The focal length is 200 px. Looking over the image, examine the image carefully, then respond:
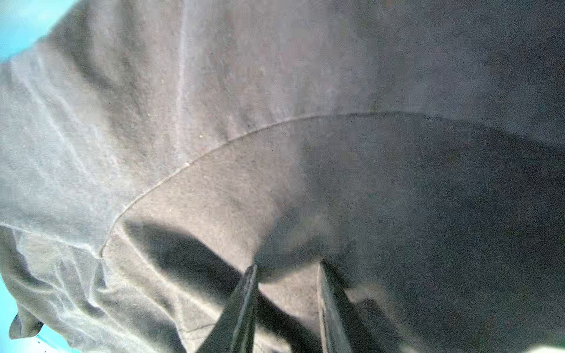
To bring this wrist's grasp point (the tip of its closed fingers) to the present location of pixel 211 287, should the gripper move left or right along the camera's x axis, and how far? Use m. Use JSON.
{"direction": "left", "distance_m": 0.040}

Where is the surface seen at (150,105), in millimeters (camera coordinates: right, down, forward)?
(-58, -26, 87)

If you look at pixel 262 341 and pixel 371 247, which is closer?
pixel 371 247

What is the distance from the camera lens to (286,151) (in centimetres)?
7.9

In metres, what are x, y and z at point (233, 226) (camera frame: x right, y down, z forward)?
(-0.024, 0.027, 0.099)

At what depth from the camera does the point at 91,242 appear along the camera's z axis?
0.13 metres

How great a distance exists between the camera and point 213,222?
10.1cm

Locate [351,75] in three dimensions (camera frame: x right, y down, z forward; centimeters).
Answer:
(2.2, -2.8, 6.4)

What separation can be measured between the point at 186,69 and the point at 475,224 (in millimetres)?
115

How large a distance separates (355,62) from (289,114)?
0.03 m

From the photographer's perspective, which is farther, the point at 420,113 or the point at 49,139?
the point at 49,139

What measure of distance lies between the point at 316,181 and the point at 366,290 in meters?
0.05

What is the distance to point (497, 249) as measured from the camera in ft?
0.21

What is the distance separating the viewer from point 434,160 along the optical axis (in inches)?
2.49

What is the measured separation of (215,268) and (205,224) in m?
0.03

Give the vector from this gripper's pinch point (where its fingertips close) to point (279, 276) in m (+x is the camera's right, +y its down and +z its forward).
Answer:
(0.000, -0.001, 0.004)

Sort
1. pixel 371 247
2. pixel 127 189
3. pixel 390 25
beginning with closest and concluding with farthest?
pixel 390 25, pixel 371 247, pixel 127 189

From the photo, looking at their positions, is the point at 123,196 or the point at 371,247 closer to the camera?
the point at 371,247

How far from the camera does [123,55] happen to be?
0.08 metres

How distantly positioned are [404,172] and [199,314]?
143 millimetres

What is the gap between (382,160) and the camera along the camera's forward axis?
0.226 ft

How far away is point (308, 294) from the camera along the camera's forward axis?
3.76 inches

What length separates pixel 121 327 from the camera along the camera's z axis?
16.7 centimetres

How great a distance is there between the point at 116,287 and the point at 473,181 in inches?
8.48

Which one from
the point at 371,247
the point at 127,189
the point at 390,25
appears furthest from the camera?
the point at 127,189

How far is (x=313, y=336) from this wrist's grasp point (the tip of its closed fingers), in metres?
0.04

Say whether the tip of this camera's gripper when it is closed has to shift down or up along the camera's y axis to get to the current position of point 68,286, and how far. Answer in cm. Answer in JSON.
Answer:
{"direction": "down", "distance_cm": 5.4}
